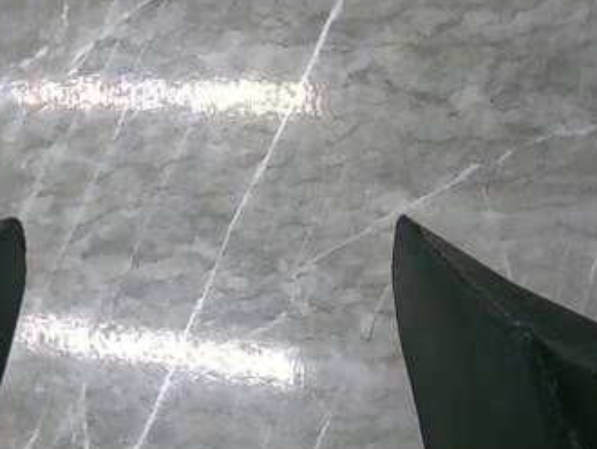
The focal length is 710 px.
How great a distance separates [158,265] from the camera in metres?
0.340

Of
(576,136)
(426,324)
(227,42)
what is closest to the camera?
(426,324)

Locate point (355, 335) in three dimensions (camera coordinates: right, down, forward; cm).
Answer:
(2.4, 4.8, 32.3)

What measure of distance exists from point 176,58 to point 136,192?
68 mm

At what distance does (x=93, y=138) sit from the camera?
1.127 ft

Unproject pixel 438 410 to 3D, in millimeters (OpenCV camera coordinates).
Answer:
(22, 30, 122)

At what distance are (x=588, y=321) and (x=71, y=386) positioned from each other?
11.98 inches

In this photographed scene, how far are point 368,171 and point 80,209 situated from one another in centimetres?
14.3

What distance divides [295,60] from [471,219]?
104mm

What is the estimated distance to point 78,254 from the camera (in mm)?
349

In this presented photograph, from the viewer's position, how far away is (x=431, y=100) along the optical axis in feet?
1.014

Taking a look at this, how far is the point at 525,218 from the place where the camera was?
0.305m

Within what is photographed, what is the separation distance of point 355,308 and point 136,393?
0.115 meters

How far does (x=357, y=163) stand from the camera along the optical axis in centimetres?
31.7

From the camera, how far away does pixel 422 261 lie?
12.9cm

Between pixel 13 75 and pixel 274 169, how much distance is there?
0.485 feet

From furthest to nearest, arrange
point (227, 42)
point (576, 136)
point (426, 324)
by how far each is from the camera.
point (227, 42) → point (576, 136) → point (426, 324)

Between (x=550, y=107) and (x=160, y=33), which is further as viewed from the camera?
(x=160, y=33)

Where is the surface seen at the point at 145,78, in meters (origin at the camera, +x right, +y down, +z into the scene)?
(-0.074, -0.071, 0.336)

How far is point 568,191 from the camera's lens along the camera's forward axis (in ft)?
0.985

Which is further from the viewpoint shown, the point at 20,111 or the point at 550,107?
the point at 20,111

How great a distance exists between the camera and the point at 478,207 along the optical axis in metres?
0.308
